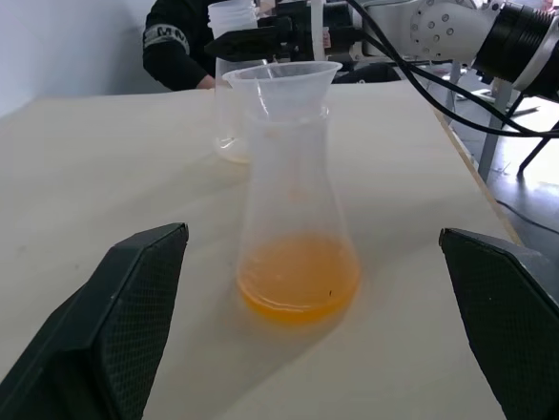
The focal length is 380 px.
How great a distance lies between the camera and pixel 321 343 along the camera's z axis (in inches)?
9.02

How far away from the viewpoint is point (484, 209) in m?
0.341

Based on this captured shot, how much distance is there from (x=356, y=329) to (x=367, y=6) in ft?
0.884

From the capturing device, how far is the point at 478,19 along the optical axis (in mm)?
304

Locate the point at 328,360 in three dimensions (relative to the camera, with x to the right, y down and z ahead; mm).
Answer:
(29, 89, 219)

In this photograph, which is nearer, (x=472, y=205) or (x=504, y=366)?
(x=504, y=366)

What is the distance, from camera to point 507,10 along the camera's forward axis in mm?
298

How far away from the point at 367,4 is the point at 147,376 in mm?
344

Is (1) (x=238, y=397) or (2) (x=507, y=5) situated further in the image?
(2) (x=507, y=5)

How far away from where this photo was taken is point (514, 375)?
69 millimetres

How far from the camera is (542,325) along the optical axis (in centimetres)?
6.2

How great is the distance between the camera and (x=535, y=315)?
0.064 m

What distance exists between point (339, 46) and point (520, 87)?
161 mm

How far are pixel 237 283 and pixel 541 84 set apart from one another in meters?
0.297

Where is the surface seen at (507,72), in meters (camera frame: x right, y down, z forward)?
(0.194, -0.118, 0.316)

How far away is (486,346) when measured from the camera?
7.8cm

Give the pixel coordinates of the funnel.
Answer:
(279, 77)

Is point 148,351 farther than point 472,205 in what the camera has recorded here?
No
